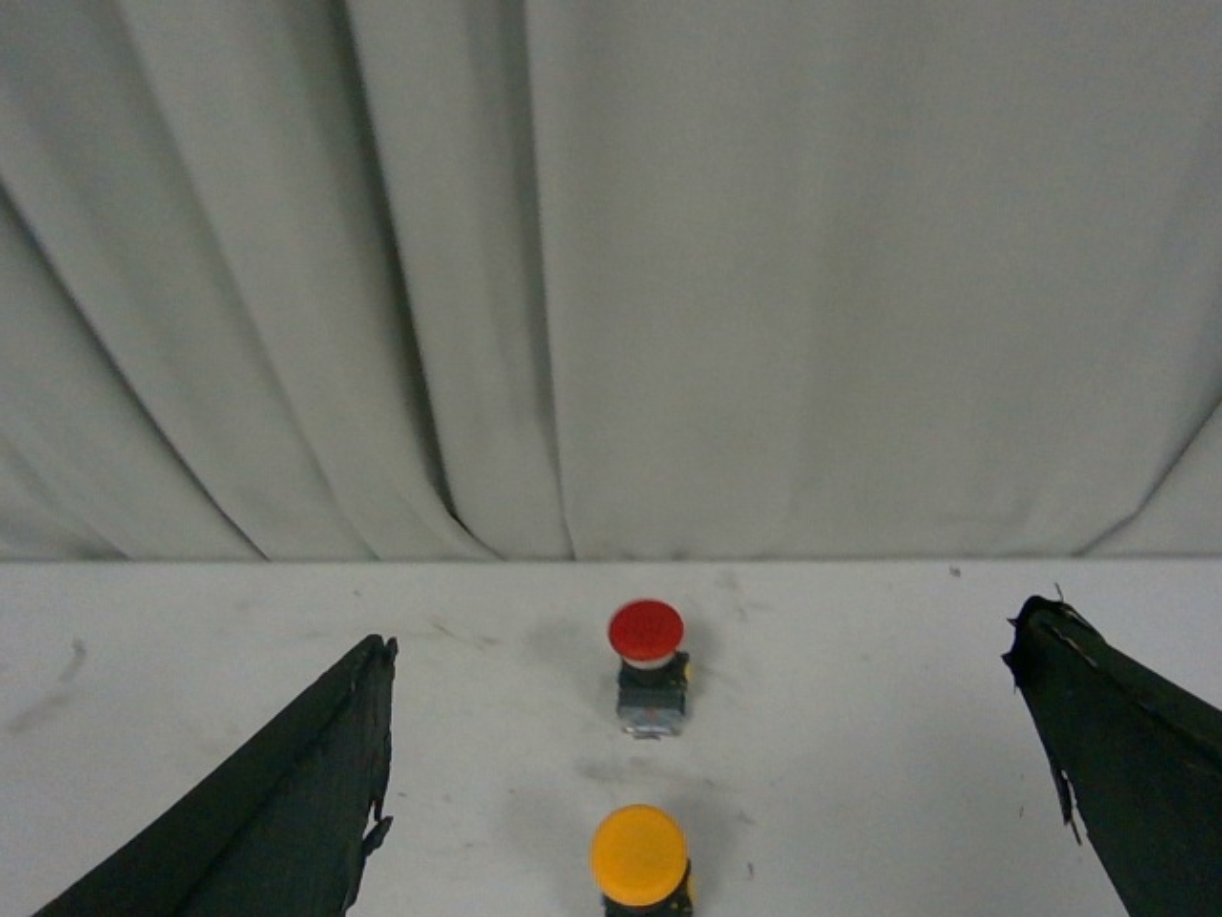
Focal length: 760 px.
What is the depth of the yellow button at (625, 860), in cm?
28.1
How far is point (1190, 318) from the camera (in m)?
0.35
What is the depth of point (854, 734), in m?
0.40
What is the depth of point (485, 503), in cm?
48.0
